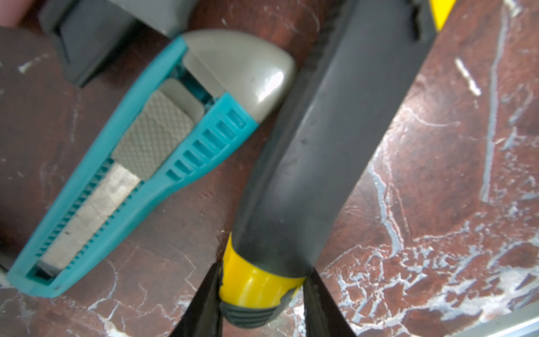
Operator: Is the teal plastic art knife on the gripper's right or left side?
Robot: left
Operator: To aim straight at the teal plastic art knife, how far up or down in the gripper's frame should the gripper travel?
Robot: up by 8.4 centimeters
